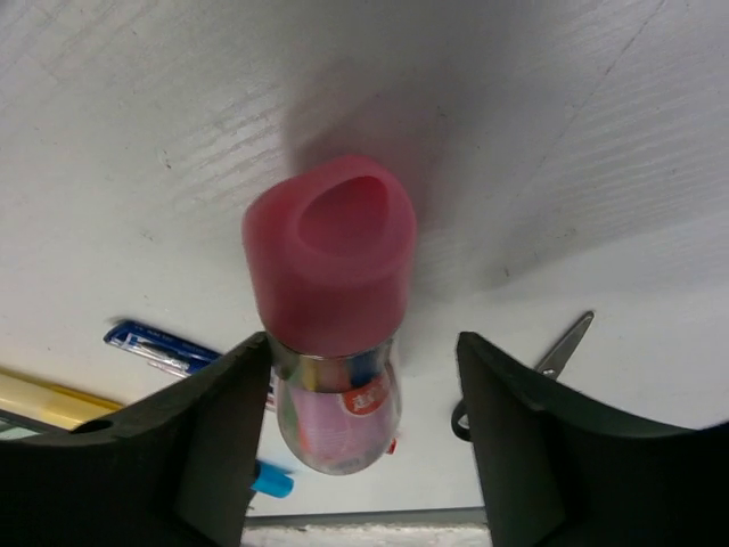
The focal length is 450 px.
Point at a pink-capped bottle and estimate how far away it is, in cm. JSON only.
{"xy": [330, 234], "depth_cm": 10.4}
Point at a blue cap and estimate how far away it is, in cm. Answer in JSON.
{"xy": [275, 483], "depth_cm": 33.3}
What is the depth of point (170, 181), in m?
0.13
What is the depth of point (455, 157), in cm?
11.6
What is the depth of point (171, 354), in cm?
20.0
